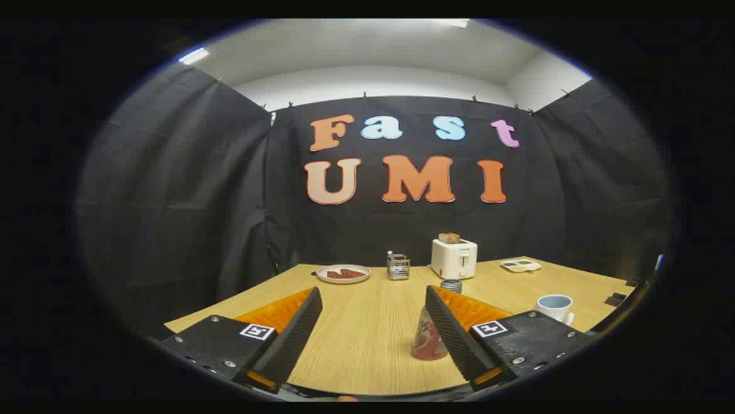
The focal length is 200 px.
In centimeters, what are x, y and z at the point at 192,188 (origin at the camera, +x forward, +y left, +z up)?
(59.2, 69.1, 10.0)

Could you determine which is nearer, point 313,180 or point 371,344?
point 371,344

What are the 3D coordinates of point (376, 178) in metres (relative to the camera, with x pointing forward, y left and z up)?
(0.925, -0.043, 0.151)

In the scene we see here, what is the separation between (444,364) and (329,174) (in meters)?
0.927

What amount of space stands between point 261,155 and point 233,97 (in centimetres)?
43.2

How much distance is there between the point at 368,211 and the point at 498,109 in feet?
3.476

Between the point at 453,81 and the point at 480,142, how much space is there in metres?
0.799

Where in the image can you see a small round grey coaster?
[451,284]

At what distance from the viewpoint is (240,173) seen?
0.859 metres

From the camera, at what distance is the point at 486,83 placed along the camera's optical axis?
1.171 metres

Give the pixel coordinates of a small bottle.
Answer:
(428, 339)

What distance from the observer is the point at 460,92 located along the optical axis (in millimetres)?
1164

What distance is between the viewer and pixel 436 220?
2.874 ft

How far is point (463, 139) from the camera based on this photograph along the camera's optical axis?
35.68 inches

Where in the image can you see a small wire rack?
[398, 266]

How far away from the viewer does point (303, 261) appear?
3.010 ft

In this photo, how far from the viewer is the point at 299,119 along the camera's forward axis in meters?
1.021

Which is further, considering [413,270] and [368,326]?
[413,270]

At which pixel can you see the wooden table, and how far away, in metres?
(361, 336), 0.320 metres

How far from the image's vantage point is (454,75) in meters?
1.203

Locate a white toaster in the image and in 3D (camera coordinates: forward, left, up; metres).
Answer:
[454, 258], at (0.624, -0.293, -0.196)

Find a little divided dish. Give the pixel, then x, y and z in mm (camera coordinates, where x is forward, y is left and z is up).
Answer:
[520,265], at (666, -662, -273)

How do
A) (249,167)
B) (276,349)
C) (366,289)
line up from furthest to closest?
(249,167)
(366,289)
(276,349)
